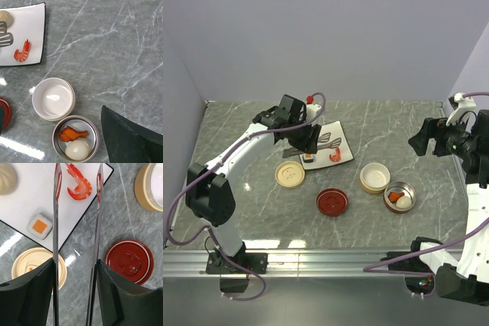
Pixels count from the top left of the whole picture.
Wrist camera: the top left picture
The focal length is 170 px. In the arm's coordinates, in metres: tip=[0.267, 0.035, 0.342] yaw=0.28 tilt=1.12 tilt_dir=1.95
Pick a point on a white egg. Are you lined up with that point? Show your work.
White egg: at (77, 149)
Where the gripper would land if it went straight down: (82, 123)
Gap right in the picture ≈ -0.010 m
Gap up in the picture ≈ -0.065 m
Picture right, in the arm's axes = (cos(yaw), sin(yaw)) = (cos(0.28), sin(0.28)) = (0.961, 0.276)
Picture up, in the arm's axes = (-sin(yaw), cos(yaw)) = (-0.276, 0.961)
Move = gap right * picture right + gap up * picture up = -0.010 * (0.961, 0.276) + (-0.065) * (-0.276, 0.961) = (0.008, -0.065) m
New position = tip + move = (0.267, 0.035) + (0.008, -0.065) = (0.275, -0.030) m
Length of the move = sqrt(0.008^2 + (-0.065)^2) = 0.065 m
Lined up (within 0.02 m)? 0.065 >= 0.02, so no
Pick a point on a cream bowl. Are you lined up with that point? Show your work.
Cream bowl: at (53, 98)
Where the gripper would land if it went straight down: (82, 123)
Gap right in the picture ≈ -0.079 m
Gap up in the picture ≈ 0.070 m
Picture right, in the arm's axes = (cos(yaw), sin(yaw)) = (cos(0.28), sin(0.28)) = (0.961, 0.276)
Picture up, in the arm's axes = (-sin(yaw), cos(yaw)) = (-0.276, 0.961)
Move = gap right * picture right + gap up * picture up = -0.079 * (0.961, 0.276) + 0.070 * (-0.276, 0.961) = (-0.095, 0.045) m
New position = tip + move = (0.267, 0.035) + (-0.095, 0.045) = (0.172, 0.080) m
Length of the move = sqrt((-0.095)^2 + 0.045^2) = 0.105 m
Lined up (within 0.02 m)? 0.105 >= 0.02, so no
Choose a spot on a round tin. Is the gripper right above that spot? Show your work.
Round tin: at (92, 133)
Where the gripper would land if it went straight down: (82, 123)
Gap right in the picture ≈ 0.026 m
Gap up in the picture ≈ -0.026 m
Picture right, in the arm's axes = (cos(yaw), sin(yaw)) = (cos(0.28), sin(0.28)) = (0.961, 0.276)
Picture up, in the arm's axes = (-sin(yaw), cos(yaw)) = (-0.276, 0.961)
Move = gap right * picture right + gap up * picture up = 0.026 * (0.961, 0.276) + (-0.026) * (-0.276, 0.961) = (0.032, -0.018) m
New position = tip + move = (0.267, 0.035) + (0.032, -0.018) = (0.299, 0.017) m
Length of the move = sqrt(0.032^2 + (-0.018)^2) = 0.037 m
Lined up (within 0.02 m)? 0.037 >= 0.02, so no
